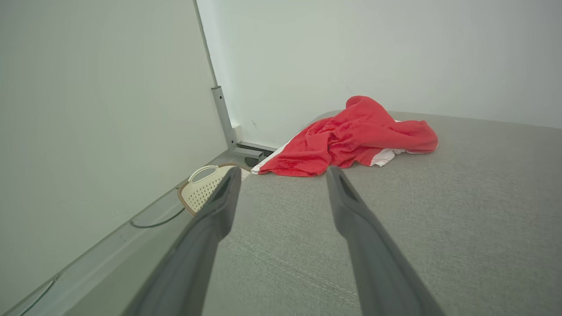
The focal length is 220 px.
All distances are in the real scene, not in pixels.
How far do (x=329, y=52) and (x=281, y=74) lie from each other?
0.667 ft

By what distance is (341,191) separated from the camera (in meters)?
0.093

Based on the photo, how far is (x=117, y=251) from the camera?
27.50 inches

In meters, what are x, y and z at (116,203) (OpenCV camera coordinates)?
(-0.542, 0.113, 0.675)

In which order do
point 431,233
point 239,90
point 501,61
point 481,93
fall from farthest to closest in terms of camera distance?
point 239,90 > point 481,93 > point 501,61 > point 431,233

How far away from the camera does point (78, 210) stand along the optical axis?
1.930 ft

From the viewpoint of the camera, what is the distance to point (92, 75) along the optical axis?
0.554m

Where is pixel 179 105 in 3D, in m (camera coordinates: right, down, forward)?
(-0.386, -0.240, 0.787)

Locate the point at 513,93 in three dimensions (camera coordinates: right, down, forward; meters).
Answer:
(0.591, -0.196, 0.512)

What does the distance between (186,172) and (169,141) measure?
14.8cm

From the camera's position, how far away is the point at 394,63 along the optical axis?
618 mm

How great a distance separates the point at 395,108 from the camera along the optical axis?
675mm

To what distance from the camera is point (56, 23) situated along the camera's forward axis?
466 mm

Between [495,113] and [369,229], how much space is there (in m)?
0.745

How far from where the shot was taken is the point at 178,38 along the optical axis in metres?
0.728

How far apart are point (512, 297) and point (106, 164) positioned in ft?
2.887

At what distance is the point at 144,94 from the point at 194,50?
0.261 metres

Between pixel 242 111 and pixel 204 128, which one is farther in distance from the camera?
pixel 242 111

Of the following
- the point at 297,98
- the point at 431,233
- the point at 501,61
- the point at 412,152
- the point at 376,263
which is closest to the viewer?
the point at 376,263

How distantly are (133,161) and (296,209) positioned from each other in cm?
65.3

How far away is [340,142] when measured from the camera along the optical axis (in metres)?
0.338

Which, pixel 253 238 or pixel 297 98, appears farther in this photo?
pixel 297 98

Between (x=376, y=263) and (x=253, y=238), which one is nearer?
(x=376, y=263)
